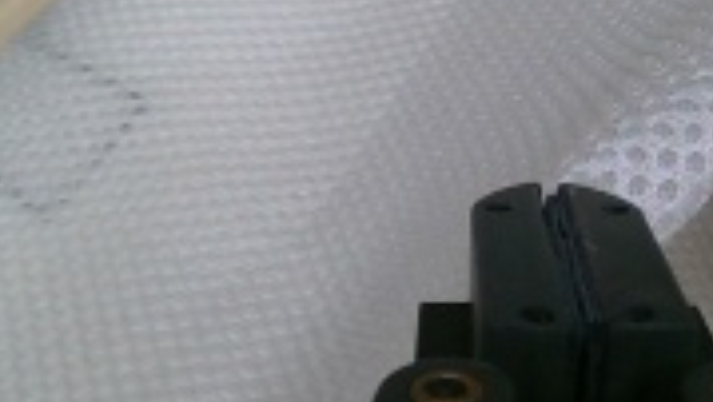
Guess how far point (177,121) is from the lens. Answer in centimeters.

21.0 cm

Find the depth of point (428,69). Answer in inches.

8.7 in

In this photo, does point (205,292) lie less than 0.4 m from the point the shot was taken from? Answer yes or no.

yes

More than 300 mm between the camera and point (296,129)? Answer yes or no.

no

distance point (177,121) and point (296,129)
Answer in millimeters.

27 mm

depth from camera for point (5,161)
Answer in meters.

0.206 m

